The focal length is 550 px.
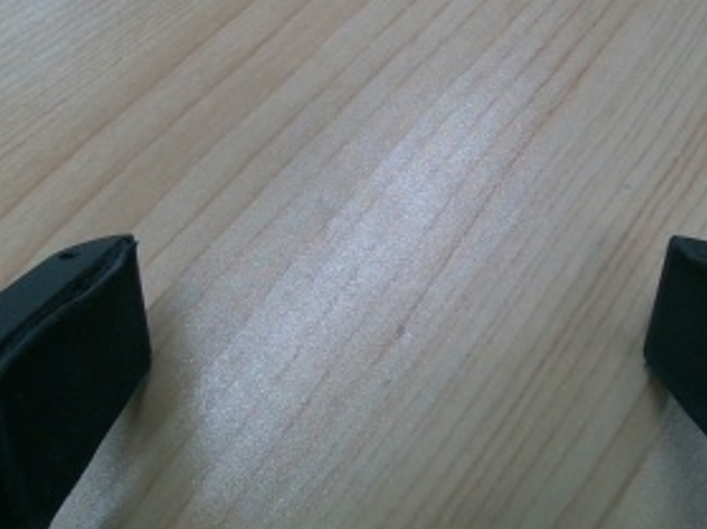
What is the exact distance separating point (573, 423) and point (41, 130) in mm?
122

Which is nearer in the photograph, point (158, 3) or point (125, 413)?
point (125, 413)

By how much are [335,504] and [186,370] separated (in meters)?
0.035

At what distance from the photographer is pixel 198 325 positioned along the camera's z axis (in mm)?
102

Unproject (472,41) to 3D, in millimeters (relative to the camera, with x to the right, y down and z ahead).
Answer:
(28, -53, 129)

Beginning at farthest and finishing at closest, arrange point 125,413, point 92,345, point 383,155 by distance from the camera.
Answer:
point 383,155 → point 125,413 → point 92,345

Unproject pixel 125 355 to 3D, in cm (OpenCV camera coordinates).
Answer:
(-3.4, 1.4, 8.3)

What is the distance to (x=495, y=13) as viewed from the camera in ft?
0.435

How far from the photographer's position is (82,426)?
73 millimetres

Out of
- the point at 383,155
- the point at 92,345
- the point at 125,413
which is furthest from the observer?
the point at 383,155

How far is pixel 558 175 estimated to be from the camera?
0.115 meters

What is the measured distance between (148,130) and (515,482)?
0.101m

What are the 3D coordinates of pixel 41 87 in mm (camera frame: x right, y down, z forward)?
(-70, -40, 124)

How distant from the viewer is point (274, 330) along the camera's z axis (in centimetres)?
10.2

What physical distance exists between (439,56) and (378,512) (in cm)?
9.8

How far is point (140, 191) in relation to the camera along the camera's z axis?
113mm

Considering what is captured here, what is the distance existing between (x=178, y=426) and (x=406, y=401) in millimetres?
40

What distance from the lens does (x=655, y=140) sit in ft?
0.388

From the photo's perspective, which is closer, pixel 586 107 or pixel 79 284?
pixel 79 284

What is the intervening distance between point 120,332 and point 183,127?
5.5 cm

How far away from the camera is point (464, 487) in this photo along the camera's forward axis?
0.091 metres

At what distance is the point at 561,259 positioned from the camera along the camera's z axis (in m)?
0.107

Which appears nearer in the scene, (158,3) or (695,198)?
(695,198)
